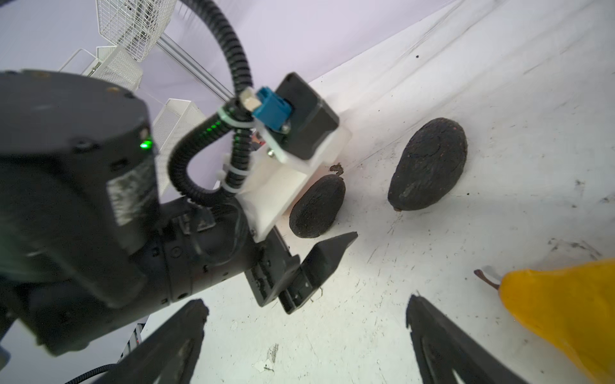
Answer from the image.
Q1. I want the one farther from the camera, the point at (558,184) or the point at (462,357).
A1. point at (558,184)

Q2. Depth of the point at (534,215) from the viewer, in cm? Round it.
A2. 17

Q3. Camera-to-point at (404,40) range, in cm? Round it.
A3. 39

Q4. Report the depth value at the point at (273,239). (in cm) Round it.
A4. 17

